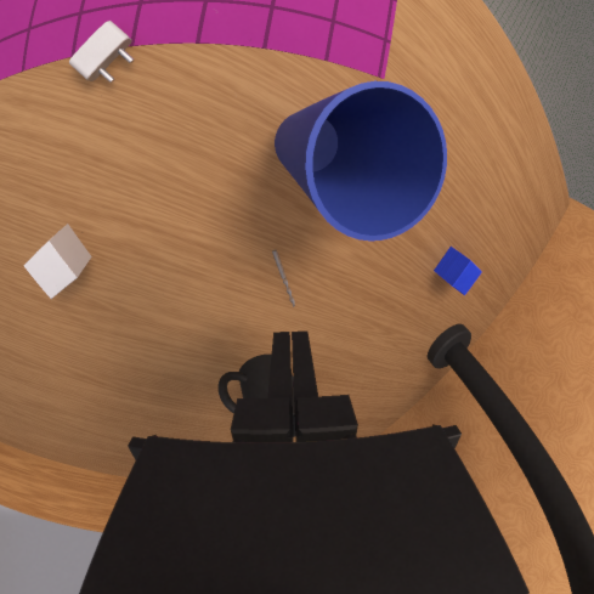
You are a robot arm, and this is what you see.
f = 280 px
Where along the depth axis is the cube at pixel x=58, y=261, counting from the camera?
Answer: The camera is 153 millimeters from the cube at pixel x=58, y=261.
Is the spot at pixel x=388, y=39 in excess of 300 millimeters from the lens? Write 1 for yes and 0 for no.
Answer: 0
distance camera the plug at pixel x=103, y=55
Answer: I'd say 102 millimeters.
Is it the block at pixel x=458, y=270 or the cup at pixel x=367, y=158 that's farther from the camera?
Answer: The farther one is the block.
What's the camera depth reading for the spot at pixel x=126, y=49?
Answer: 114 millimeters or so.
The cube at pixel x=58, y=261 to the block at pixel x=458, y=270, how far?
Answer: approx 394 millimeters
